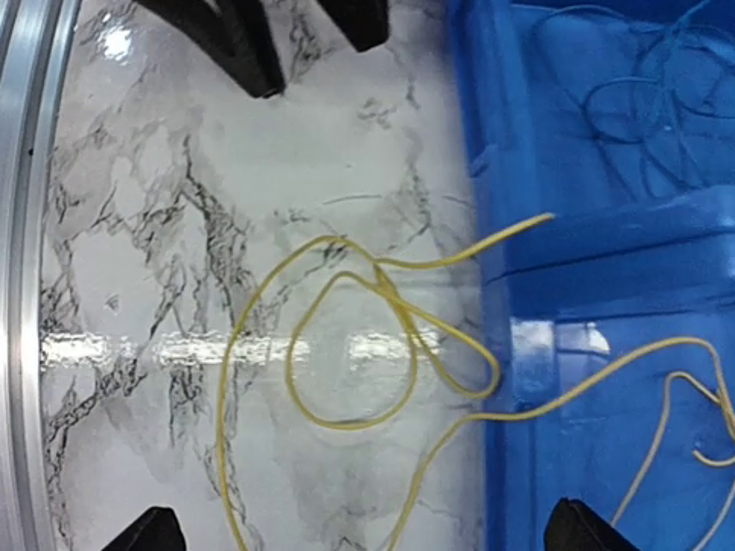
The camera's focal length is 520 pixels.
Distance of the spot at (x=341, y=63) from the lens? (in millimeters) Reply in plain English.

By my estimate, the spot at (x=341, y=63) is 218 mm from the camera.

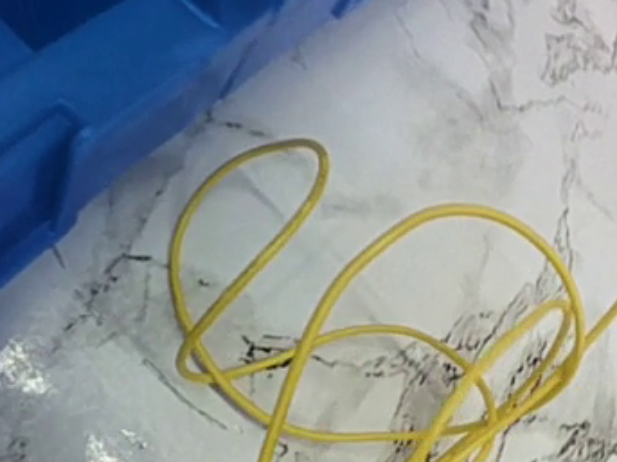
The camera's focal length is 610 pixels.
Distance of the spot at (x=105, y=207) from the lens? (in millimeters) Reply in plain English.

By my estimate, the spot at (x=105, y=207) is 127 mm from the camera.

